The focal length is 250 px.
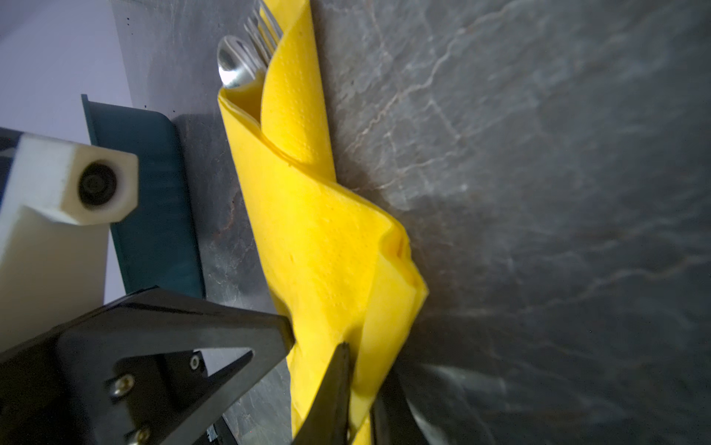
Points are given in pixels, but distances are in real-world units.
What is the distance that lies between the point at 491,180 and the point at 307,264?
0.226 feet

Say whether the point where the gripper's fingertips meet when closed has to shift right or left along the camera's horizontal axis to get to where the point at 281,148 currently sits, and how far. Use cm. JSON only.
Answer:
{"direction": "left", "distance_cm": 2.7}

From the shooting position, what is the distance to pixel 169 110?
28.1cm

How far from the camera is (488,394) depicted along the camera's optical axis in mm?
68

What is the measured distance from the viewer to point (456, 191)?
6.5 cm

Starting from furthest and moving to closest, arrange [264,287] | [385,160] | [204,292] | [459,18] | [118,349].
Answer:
[204,292] → [264,287] → [118,349] → [385,160] → [459,18]

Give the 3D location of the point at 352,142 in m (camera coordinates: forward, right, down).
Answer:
(0.086, -0.002, -0.023)

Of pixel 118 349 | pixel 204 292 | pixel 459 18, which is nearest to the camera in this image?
pixel 459 18

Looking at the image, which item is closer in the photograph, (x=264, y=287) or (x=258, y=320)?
(x=258, y=320)

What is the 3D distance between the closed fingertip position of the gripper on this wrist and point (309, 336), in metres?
0.025

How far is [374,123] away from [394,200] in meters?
0.024

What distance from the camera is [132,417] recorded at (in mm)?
103

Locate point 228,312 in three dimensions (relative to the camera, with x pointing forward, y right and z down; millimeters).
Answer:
(122, -64, 45)

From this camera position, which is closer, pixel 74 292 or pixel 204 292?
pixel 74 292

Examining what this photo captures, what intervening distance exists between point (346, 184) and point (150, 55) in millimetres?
374

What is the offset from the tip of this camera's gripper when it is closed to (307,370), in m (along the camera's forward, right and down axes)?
(0.021, -0.023, 0.017)

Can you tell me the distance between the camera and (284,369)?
8.6cm

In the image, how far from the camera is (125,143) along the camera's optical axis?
0.225 metres

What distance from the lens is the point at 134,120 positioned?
0.773ft

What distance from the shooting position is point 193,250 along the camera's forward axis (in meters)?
0.282

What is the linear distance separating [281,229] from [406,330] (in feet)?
0.201

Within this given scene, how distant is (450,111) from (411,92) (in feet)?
0.042

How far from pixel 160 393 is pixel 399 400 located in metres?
0.116

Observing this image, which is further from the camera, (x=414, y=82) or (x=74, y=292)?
(x=74, y=292)

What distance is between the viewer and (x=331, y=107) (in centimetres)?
9.0

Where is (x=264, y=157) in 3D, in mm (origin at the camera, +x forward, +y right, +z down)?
(96, -36, -20)

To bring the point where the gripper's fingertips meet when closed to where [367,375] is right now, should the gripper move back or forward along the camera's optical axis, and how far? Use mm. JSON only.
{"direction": "back", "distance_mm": 21}
